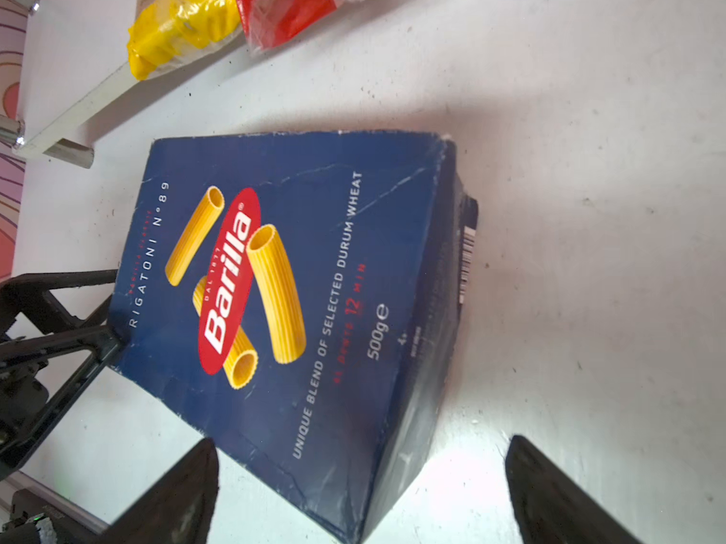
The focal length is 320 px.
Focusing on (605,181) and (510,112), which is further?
(510,112)

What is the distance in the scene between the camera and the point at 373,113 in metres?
0.211

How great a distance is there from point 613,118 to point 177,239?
23.1 cm

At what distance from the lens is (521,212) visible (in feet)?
0.534

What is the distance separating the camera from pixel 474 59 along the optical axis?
0.599 ft

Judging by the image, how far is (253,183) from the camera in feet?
0.519

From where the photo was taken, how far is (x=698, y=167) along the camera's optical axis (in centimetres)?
13.2

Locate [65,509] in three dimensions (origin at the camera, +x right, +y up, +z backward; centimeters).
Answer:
(-31.9, -23.8, -33.6)

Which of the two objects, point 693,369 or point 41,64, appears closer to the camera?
point 693,369

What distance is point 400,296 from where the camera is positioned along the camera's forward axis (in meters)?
0.113

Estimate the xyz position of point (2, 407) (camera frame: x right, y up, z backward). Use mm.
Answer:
(-195, -69, -169)

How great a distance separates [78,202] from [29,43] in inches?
6.84

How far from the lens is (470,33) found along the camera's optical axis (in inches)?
7.29

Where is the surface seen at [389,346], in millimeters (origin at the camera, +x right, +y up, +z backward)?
(9, -25, -112)

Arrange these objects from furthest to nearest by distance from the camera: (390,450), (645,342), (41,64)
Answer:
(41,64), (645,342), (390,450)

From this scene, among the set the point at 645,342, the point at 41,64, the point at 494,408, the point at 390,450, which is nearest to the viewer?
the point at 390,450

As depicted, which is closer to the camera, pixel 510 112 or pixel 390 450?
pixel 390 450

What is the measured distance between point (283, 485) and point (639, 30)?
0.785 feet

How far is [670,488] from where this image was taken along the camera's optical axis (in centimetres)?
12.7

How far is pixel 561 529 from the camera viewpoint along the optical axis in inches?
2.76

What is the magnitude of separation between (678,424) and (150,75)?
0.319 m

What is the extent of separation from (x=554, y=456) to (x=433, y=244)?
11.1 cm

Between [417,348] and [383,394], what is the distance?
1.9 centimetres
